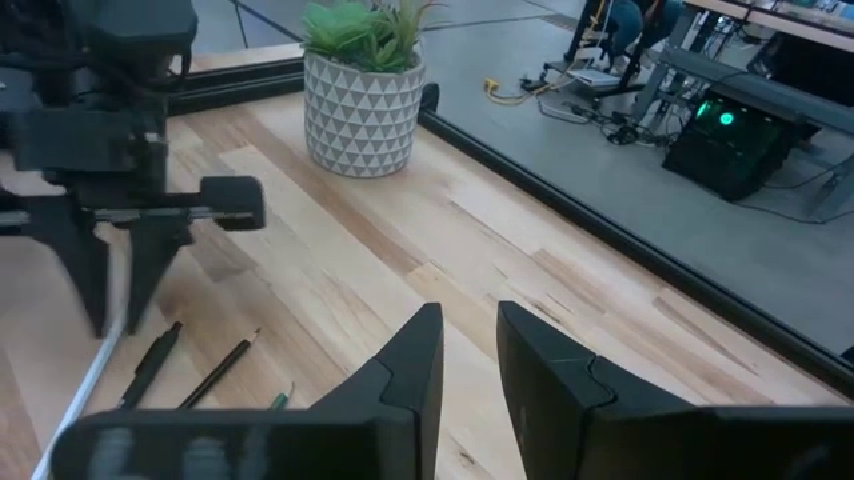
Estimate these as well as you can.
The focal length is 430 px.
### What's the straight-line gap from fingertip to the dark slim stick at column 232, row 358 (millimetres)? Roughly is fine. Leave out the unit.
260

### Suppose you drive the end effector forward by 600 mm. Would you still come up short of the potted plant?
Nope

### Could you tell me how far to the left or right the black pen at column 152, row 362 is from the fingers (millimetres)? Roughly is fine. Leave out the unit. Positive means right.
-200

